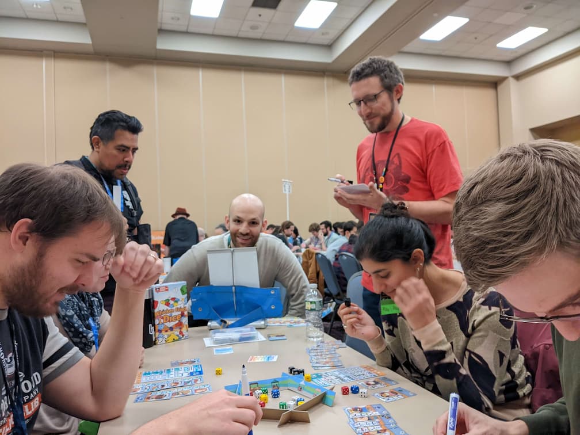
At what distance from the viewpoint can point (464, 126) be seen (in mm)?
9977

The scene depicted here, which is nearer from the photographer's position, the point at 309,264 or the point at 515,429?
the point at 515,429

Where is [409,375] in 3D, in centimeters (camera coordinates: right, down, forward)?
(44, 59, 157)

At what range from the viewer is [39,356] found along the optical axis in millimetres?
1152

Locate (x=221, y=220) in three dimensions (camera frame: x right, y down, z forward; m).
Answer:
(-1.33, 0.05, 8.27)

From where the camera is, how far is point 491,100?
33.3 ft

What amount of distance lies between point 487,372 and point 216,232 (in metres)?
6.47

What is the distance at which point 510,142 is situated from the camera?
0.71m

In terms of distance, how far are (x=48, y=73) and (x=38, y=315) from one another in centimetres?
797

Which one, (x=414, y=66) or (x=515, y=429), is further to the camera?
(x=414, y=66)

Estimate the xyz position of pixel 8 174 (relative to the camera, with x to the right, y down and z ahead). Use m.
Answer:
(-0.62, -0.10, 0.94)

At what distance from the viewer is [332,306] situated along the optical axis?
475 cm

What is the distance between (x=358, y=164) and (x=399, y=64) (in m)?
7.19

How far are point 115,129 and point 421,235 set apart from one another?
1.96 m

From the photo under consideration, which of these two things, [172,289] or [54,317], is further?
[172,289]

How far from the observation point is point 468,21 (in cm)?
744

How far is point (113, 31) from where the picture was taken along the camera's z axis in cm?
664

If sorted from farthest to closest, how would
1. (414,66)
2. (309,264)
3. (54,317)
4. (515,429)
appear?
(414,66), (309,264), (54,317), (515,429)

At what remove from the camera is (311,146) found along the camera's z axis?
349 inches

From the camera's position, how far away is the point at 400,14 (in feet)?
20.8

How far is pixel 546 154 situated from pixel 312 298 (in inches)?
66.3

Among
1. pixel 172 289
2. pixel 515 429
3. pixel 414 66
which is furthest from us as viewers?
pixel 414 66

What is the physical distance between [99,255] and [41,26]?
7.71 meters
